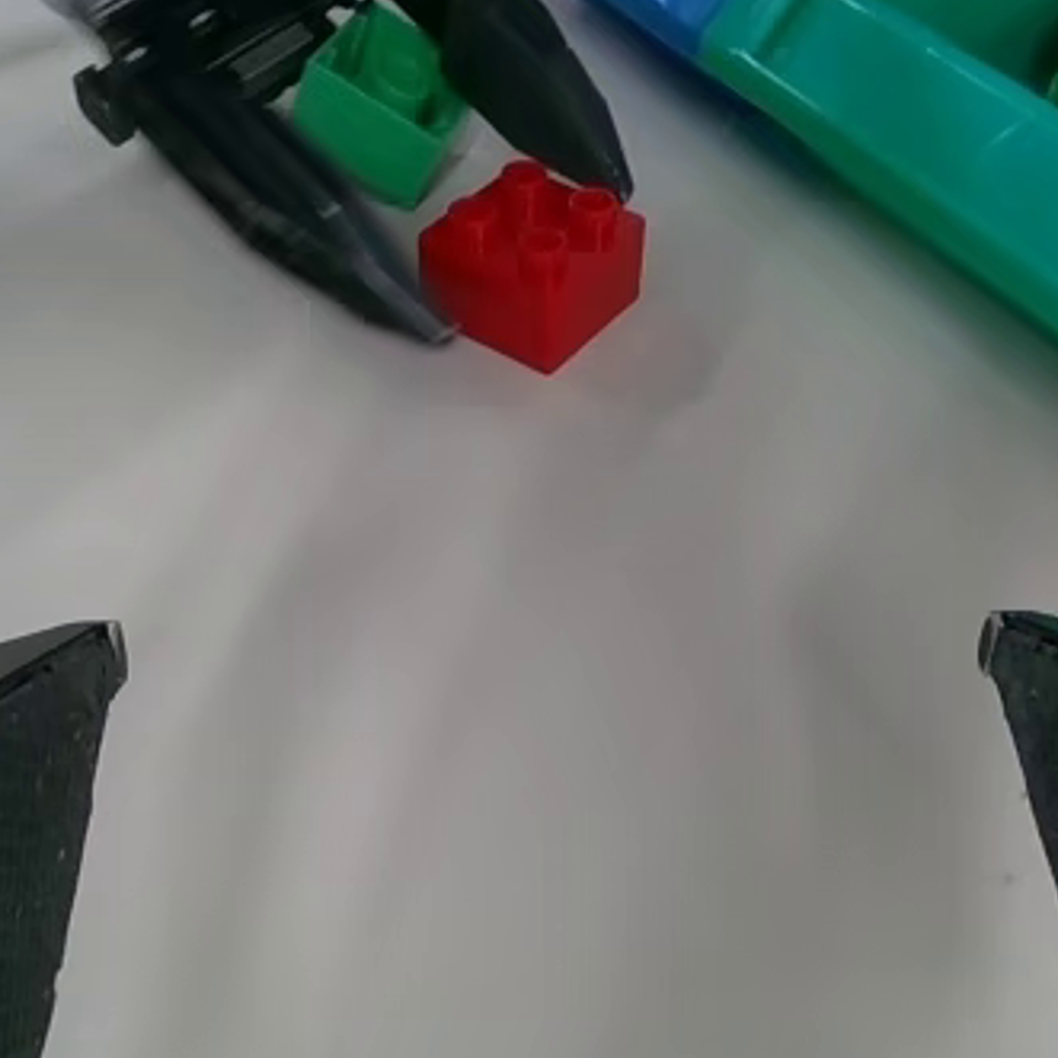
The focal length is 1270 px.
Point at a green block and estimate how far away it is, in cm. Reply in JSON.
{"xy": [369, 97], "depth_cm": 25.8}
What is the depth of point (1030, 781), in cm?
9.9
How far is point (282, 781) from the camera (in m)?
0.191
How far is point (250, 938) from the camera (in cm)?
17.5
